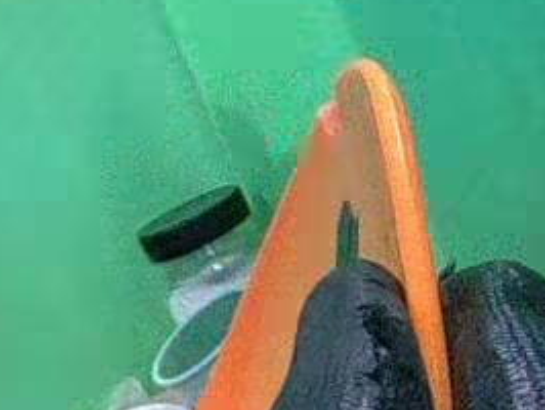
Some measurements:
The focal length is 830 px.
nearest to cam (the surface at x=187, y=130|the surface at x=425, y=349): surface at x=425, y=349
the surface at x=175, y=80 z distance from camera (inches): 29.6
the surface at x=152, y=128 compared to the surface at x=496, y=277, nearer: surface at x=496, y=277
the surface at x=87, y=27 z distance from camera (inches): 29.2
